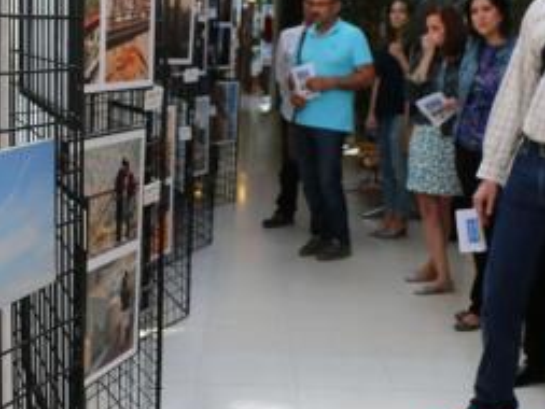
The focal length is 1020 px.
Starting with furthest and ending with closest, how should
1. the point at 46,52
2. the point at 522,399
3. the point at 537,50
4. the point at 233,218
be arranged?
the point at 233,218 → the point at 522,399 → the point at 537,50 → the point at 46,52

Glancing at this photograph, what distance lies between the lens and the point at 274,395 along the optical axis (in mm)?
3707

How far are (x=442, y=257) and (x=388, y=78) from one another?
162cm

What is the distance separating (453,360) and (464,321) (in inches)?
17.5

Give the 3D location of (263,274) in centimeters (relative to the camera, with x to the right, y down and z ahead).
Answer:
(-5, 37, 544)

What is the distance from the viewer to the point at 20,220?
5.06 ft

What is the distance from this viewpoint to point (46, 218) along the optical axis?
161cm

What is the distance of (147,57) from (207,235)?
3543mm

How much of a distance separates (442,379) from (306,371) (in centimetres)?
52

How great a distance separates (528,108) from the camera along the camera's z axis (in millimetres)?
3128

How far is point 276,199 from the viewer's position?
7430 millimetres

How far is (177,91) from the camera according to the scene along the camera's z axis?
4.69 metres

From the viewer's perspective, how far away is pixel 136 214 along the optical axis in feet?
8.64

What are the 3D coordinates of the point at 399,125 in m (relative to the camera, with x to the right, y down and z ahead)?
(0.80, -0.50, 6.44)

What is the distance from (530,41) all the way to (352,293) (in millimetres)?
2254

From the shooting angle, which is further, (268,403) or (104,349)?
(268,403)

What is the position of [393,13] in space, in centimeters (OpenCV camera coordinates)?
(82, -129, 686)

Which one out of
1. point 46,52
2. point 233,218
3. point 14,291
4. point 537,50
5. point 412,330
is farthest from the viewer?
point 233,218

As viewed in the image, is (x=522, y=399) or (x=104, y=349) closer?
(x=104, y=349)

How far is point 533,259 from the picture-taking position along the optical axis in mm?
3151

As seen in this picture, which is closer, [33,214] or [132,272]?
[33,214]

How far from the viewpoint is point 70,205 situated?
78.5 inches

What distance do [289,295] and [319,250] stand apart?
884 millimetres
